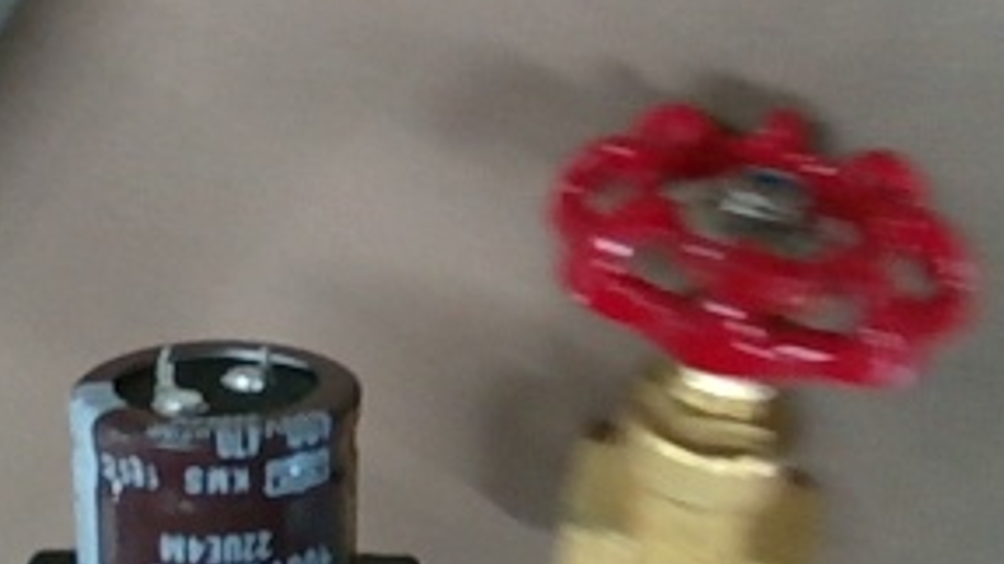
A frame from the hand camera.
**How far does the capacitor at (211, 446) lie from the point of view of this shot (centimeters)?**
I'd estimate 13.0cm.

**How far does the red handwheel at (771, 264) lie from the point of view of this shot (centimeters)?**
I'd estimate 16.0cm.

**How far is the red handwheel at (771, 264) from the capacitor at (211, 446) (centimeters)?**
It's about 7.3cm.

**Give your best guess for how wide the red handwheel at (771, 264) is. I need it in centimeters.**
I'd estimate 5.0cm.

